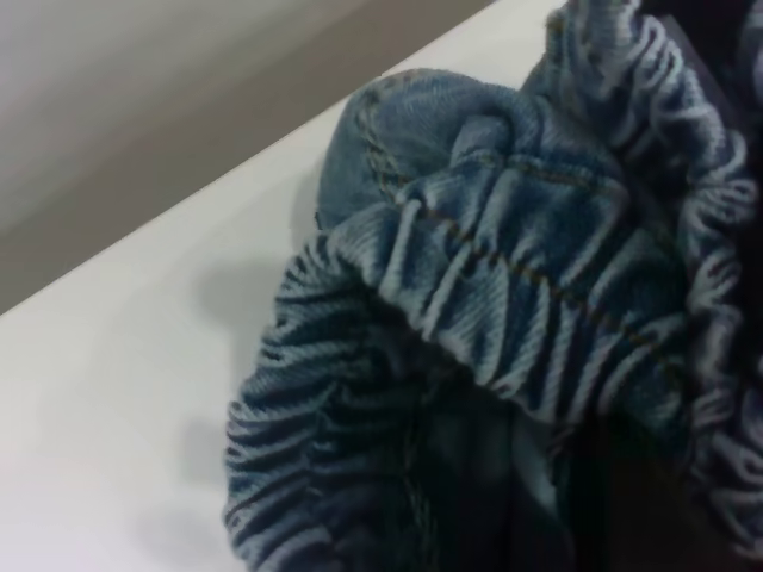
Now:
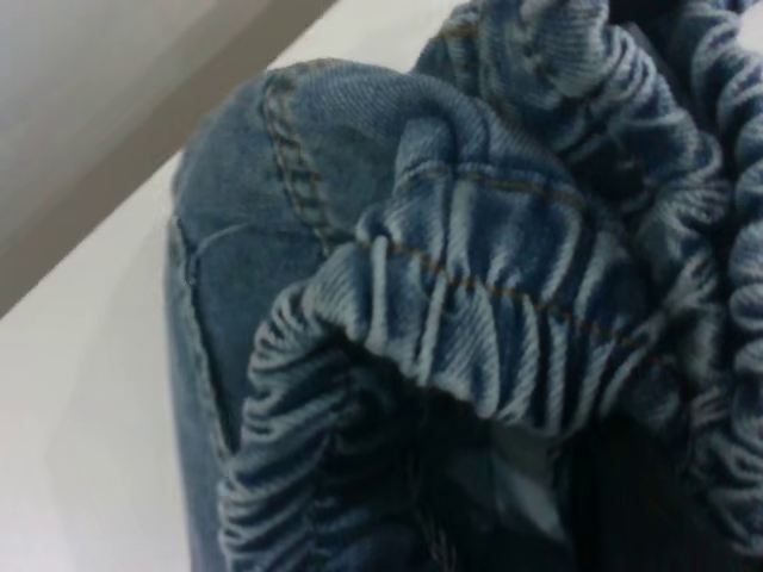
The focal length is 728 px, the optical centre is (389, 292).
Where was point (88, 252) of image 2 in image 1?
[443, 45]
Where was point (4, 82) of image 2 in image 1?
out of view
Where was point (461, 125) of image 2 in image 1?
moved
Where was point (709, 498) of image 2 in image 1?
on the gripper
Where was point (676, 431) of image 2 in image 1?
on the gripper
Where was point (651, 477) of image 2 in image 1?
on the gripper
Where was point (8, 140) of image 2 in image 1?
out of view
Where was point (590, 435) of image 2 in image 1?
on the gripper
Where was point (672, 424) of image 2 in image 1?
on the gripper
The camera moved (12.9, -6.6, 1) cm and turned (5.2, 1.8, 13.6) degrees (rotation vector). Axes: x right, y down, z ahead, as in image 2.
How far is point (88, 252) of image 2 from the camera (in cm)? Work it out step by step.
In image 1: (443, 45)
Lens distortion: small
With the camera's turn undone = (443, 45) rotated by (-5.2, -1.8, -13.6) degrees = (369, 113)
Shift in x = 369 - 88 = 281 px
Pixels from centre = 369 - 389 = -20 px
Depth = (focal length * move right - pixels from centre * move ahead) / shift = (728 * 12.9 - (-20) * 1) / 281 = (9391.2 - (-20)) / 281 = 9411.2 / 281 = 33.5 cm
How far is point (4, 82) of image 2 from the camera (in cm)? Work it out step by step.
In image 1: out of view, so can't triangulate
Depth by eye: about 34.9 cm
